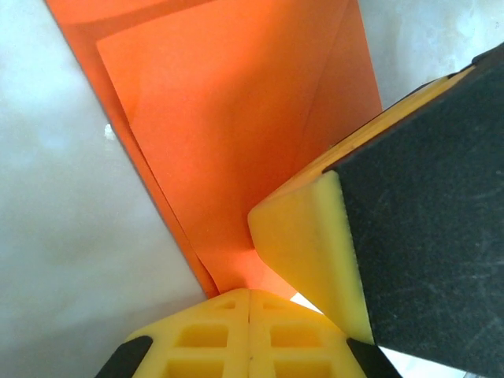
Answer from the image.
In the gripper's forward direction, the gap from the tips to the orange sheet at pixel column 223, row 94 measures 1.8 cm.
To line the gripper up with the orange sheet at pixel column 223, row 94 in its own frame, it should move 0.7 cm to the left and 5.9 cm up.
